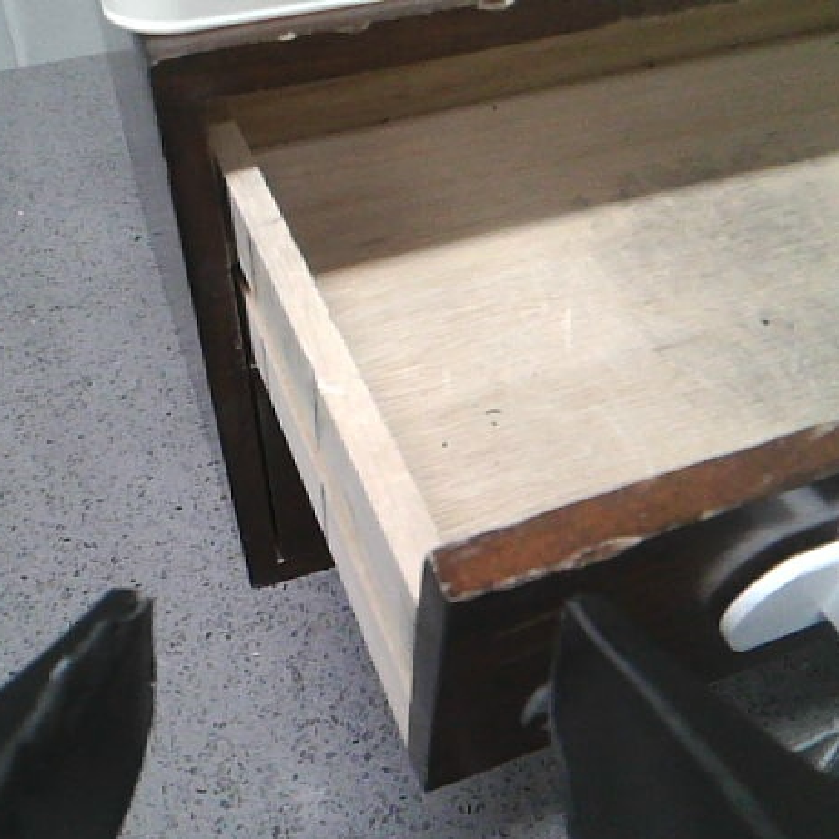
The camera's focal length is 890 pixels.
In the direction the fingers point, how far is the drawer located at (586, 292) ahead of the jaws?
~17.3 centimetres.

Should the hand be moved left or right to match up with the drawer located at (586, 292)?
Right.

